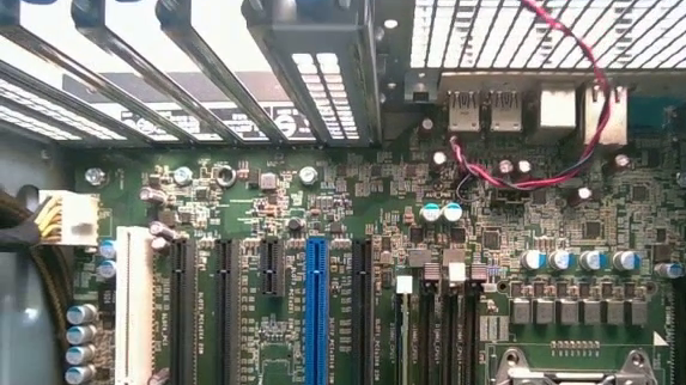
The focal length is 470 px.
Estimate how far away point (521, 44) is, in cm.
16.1
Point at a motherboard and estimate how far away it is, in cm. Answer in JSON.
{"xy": [302, 303], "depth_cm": 21.7}
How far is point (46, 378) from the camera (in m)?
0.211
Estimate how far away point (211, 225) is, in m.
0.219
